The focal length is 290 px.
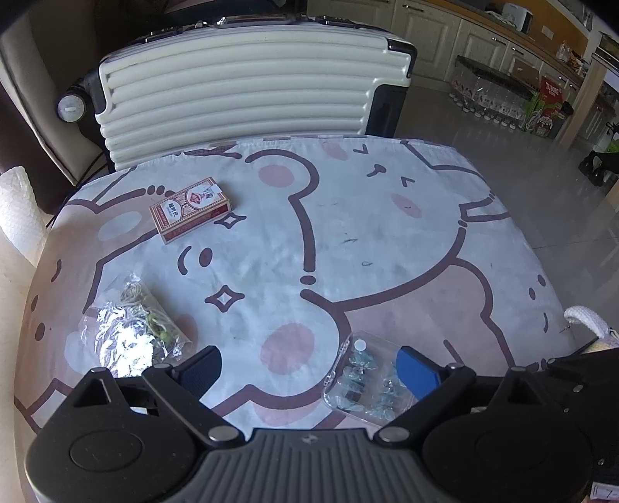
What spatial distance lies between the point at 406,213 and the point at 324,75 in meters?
0.226

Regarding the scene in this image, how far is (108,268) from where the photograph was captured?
0.275m

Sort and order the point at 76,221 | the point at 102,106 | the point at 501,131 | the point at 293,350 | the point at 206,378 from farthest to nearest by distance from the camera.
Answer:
1. the point at 501,131
2. the point at 76,221
3. the point at 102,106
4. the point at 293,350
5. the point at 206,378

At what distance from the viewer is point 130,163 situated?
1.187 feet

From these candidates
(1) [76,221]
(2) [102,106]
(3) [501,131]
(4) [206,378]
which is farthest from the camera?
(3) [501,131]

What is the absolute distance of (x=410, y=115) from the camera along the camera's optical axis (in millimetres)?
882

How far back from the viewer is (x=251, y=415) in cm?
21.1

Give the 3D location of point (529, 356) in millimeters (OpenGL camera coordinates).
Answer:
(248, -82, -248)

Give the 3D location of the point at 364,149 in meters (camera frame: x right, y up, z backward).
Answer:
(0.085, 0.203, -0.400)

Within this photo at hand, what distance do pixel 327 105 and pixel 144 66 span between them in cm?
27.0

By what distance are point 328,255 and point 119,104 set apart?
1.157 feet

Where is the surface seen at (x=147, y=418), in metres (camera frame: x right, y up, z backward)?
(-0.042, -0.035, -0.061)

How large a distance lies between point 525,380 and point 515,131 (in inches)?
62.01

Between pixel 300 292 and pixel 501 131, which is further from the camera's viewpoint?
pixel 501 131

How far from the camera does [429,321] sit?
0.265m

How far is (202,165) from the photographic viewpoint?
35.7 cm

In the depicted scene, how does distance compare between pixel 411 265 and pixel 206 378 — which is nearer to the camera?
pixel 206 378

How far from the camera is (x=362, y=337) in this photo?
252 millimetres

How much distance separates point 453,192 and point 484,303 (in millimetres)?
185

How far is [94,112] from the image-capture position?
0.271 metres

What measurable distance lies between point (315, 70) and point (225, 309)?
0.333m

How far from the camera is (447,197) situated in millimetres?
368

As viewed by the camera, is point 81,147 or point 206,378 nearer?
point 206,378
